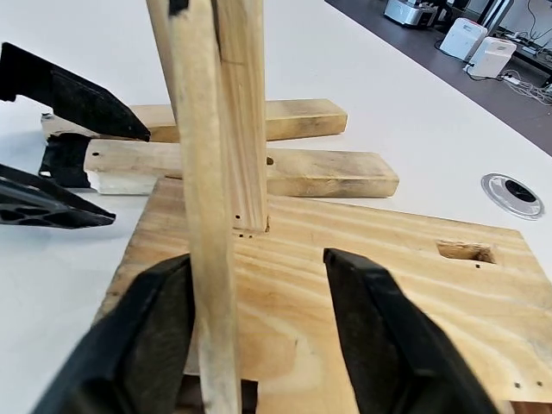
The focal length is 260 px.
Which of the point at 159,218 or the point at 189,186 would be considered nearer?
the point at 189,186

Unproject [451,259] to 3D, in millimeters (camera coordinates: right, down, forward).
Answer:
(107, 17, 156)

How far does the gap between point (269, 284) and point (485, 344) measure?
0.357 ft

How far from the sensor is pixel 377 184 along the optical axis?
0.677 feet

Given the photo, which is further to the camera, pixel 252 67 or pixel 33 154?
pixel 33 154

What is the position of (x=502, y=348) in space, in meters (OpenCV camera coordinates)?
(0.113, 0.058, 0.127)

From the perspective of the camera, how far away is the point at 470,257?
0.169 meters

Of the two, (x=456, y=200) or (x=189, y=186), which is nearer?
(x=189, y=186)

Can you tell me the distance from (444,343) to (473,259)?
14.6 cm

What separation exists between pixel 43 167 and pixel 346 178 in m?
0.214

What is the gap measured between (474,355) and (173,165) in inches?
8.05

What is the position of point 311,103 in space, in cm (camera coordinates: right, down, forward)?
(4.0, -12.6, 26.0)

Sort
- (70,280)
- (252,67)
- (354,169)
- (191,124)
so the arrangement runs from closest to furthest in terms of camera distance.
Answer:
(191,124), (252,67), (70,280), (354,169)

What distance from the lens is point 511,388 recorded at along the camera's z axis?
11.6cm

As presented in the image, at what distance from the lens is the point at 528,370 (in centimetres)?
12.1

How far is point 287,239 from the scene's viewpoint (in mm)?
151

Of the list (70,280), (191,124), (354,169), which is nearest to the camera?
(191,124)

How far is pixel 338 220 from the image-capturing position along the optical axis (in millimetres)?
165

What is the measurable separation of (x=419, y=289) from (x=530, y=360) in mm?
58

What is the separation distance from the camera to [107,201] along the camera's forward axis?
17.8 centimetres

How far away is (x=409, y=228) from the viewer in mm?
167

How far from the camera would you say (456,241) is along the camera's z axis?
16.6 centimetres

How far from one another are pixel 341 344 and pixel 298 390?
0.119 ft
